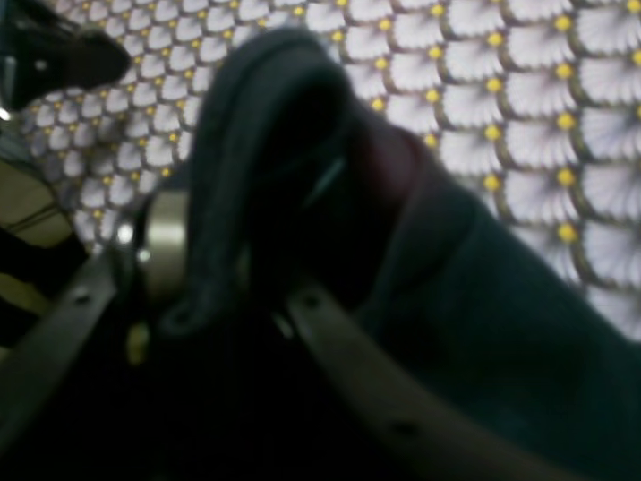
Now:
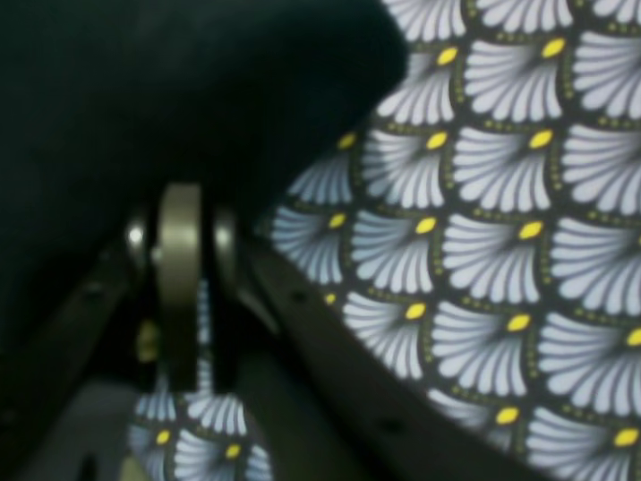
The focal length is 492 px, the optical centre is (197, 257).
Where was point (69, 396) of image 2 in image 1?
on the gripper
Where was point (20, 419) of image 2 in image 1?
on the gripper
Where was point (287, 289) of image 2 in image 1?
on the gripper
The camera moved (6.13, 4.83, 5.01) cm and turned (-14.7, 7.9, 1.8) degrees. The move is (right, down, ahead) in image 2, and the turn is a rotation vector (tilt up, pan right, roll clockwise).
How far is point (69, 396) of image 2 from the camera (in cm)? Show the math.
Match in image 1: it moves with the camera, so can't triangulate
Depth by eye: about 6.2 cm
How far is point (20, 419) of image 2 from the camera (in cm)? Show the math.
Match in image 1: it moves with the camera, so can't triangulate
Depth by eye: about 5.8 cm
